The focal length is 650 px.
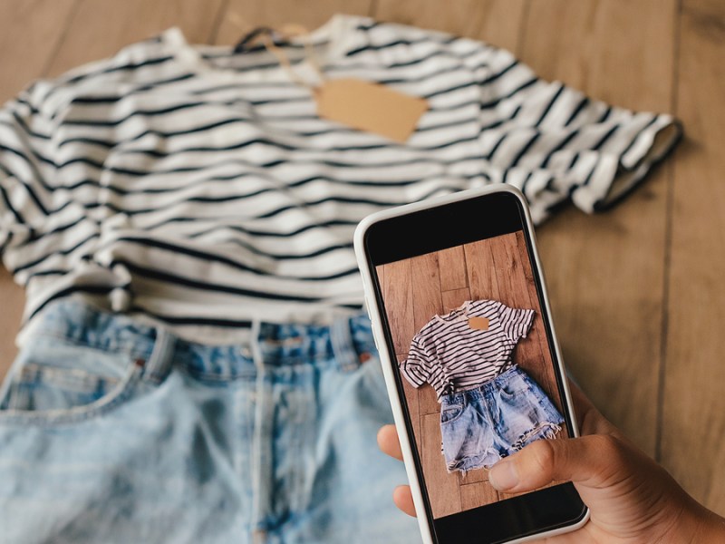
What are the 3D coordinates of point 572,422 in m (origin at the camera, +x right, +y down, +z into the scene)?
(0.13, 0.09, 0.40)

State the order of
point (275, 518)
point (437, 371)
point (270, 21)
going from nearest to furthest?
point (437, 371), point (275, 518), point (270, 21)

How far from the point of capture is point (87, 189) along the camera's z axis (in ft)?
2.14

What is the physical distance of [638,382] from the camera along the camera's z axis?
584 millimetres

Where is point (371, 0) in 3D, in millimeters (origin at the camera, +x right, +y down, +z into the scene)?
(11, -337, 813)

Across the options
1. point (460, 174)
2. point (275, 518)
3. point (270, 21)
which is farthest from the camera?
point (270, 21)

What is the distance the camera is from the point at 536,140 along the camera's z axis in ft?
2.18

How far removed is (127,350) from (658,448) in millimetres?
448

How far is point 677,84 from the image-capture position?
2.36 feet

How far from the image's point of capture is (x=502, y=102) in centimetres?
70

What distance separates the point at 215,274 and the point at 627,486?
39 cm

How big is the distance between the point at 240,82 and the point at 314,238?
0.74 ft

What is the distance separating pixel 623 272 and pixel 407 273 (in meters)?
0.33

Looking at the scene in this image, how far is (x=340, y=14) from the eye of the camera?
2.52ft

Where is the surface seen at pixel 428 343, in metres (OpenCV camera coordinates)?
(0.04, 0.04, 0.39)

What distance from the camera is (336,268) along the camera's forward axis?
0.62m

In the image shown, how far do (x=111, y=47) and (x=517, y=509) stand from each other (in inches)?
27.6

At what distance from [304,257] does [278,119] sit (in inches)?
7.1

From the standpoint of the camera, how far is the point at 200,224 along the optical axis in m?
0.64

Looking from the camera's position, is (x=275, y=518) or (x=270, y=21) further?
(x=270, y=21)

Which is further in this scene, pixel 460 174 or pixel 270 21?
pixel 270 21

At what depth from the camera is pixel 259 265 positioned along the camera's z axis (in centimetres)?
62

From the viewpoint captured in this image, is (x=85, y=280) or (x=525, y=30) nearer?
(x=85, y=280)
